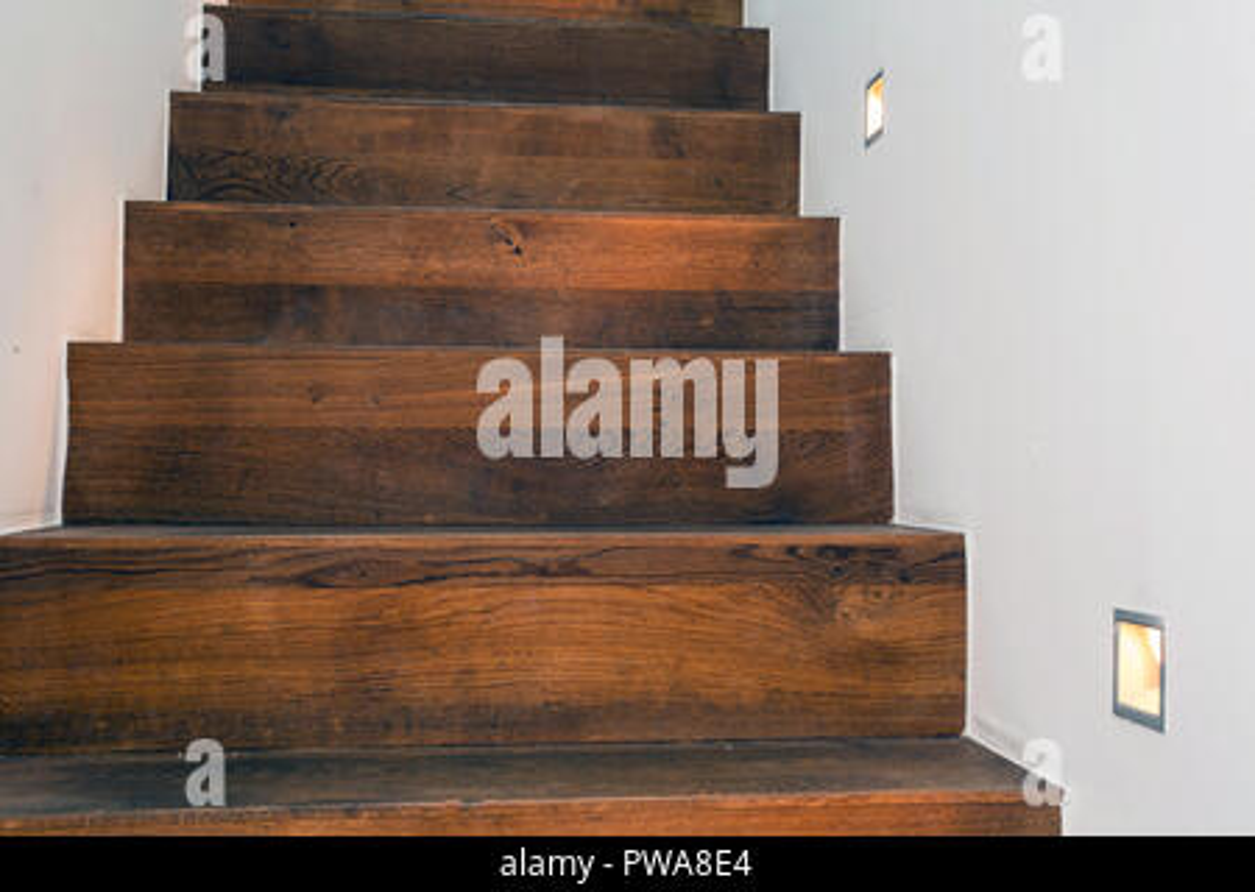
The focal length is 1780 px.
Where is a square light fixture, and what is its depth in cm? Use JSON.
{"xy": [1142, 670], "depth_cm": 145.6}
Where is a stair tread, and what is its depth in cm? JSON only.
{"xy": [461, 213], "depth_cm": 202.6}
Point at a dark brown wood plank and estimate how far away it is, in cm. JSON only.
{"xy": [433, 441], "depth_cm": 181.3}
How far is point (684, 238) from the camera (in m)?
2.06
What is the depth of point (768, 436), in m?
1.86
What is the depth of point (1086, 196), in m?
1.54
